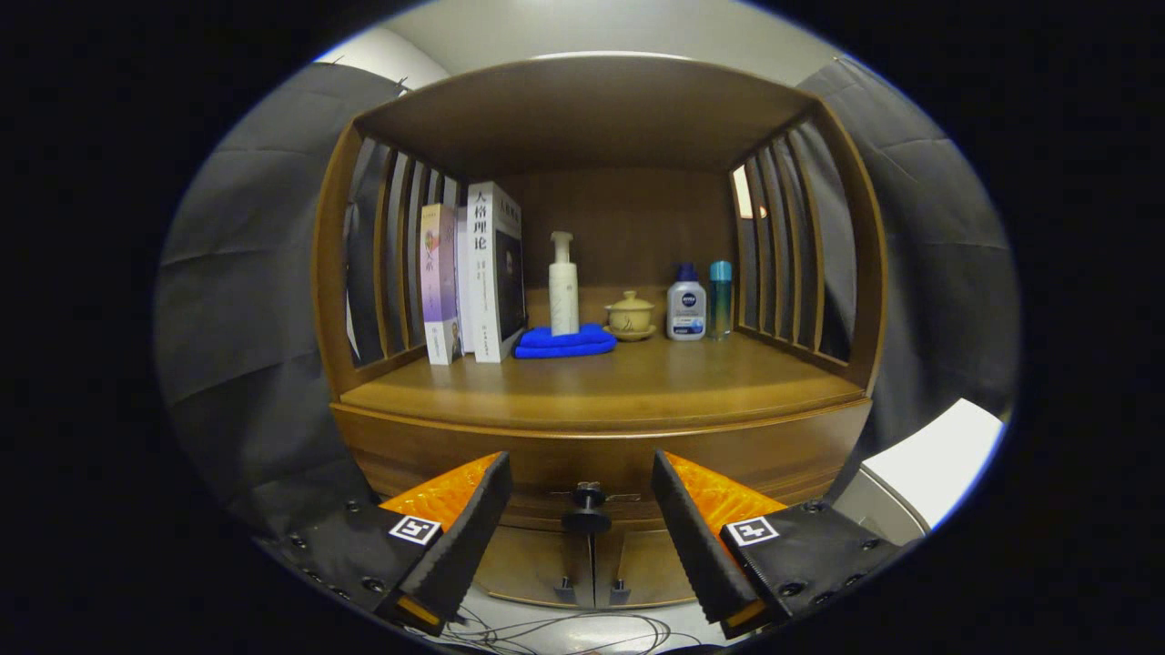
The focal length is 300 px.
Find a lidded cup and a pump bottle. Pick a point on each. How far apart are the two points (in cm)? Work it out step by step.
Lidded cup: pixel (630, 316), depth ≈ 43.8 cm
Pump bottle: pixel (563, 287), depth ≈ 43.2 cm
Gap in the image plane ≈ 11.0 cm
Depth gap = 43.8 - 43.2 = 0.6 cm
Straight-line distance = sqrt(gap in the image plane^2 + depth gap^2) = sqrt(11.0^2 + 0.6^2) = 11.0 cm
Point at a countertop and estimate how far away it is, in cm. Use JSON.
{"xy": [627, 381], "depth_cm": 28.3}
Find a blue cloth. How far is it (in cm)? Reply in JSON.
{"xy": [563, 342], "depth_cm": 38.4}
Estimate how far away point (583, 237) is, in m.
0.512
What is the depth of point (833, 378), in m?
0.230
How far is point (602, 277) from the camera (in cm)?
52.6
